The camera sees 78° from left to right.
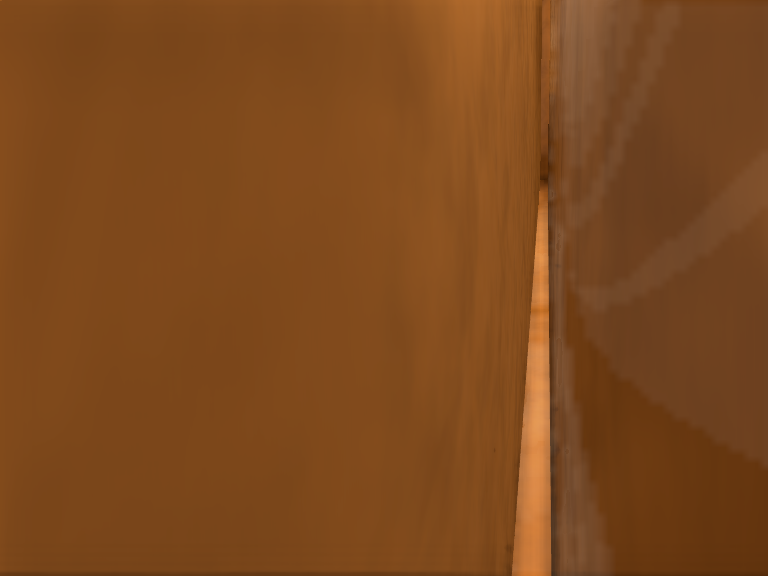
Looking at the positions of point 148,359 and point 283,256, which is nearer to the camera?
point 148,359

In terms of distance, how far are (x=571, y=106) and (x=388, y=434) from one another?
15.42 inches

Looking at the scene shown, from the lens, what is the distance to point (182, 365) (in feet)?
0.261

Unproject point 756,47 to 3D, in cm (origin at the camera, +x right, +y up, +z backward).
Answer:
(4.2, 2.7, -5.4)

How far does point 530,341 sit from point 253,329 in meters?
1.967

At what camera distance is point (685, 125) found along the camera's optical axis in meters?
0.080

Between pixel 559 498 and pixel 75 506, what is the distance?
659 millimetres

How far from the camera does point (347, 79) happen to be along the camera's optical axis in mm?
144

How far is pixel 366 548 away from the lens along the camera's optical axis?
0.165 m

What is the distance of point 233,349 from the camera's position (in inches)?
3.65

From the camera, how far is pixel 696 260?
0.074 m

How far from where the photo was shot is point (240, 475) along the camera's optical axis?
9.5 cm

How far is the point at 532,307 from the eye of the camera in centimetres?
225.4

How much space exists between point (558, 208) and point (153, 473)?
0.860 meters

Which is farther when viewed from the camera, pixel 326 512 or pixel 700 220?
pixel 326 512

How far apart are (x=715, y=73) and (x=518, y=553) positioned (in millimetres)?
1199

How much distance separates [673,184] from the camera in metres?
0.088

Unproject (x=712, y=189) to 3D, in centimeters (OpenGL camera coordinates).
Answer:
(4.7, 1.4, -6.7)

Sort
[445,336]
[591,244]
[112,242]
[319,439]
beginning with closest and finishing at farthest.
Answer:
[112,242]
[319,439]
[591,244]
[445,336]

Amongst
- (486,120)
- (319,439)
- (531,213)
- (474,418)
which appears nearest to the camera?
(319,439)

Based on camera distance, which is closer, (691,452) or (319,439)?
(691,452)

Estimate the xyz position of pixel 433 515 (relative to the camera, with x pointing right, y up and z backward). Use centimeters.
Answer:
(2.8, -12.9, -26.7)

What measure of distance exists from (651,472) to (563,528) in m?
0.463
